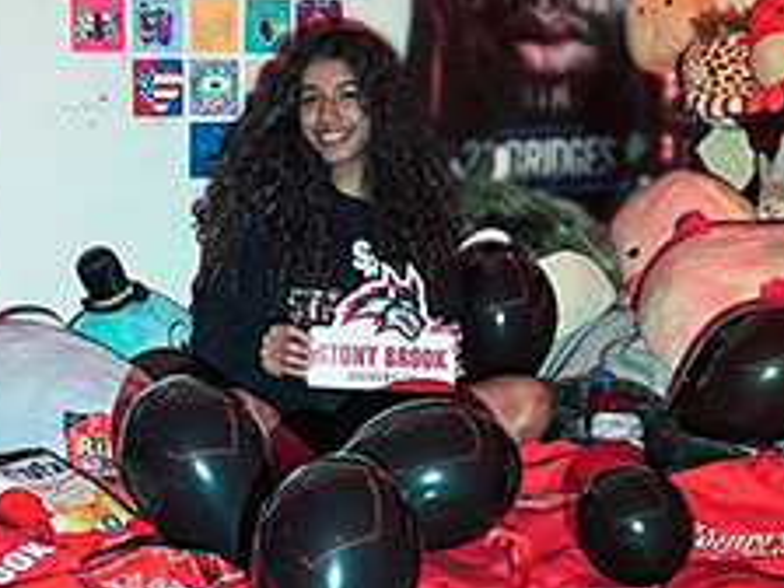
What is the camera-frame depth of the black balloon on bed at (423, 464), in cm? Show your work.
Edge pixels: (393, 405), (494, 528)
Real span across the line of sight ~ 21.1 cm
Apparent span = sqrt((494 - 393)**2 + (528 - 405)**2) = 159 px
Focal length ~ 1450 px
Distance = focal length * real span / apparent span = 1450 * 21.1 / 159 = 192.4 cm
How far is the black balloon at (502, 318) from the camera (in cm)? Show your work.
Edge pixels: (508, 242), (508, 376)
Real span across the line of sight ~ 24.9 cm
Apparent span = 376 - 242 = 134 px
Distance = focal length * real span / apparent span = 1450 * 24.9 / 134 = 269.4 cm
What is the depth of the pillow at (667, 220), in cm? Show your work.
Edge pixels: (623, 285), (754, 209)
Real span across the line of sight ~ 33.9 cm
Apparent span = sqrt((754 - 623)**2 + (285 - 209)**2) = 151 px
Distance = focal length * real span / apparent span = 1450 * 33.9 / 151 = 325.5 cm
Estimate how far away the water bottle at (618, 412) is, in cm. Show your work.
Edge pixels: (598, 377), (641, 459)
Real span across the line of sight ~ 15.9 cm
Apparent span = sqrt((641 - 598)**2 + (459 - 377)**2) = 93 px
Distance = focal length * real span / apparent span = 1450 * 15.9 / 93 = 247.9 cm
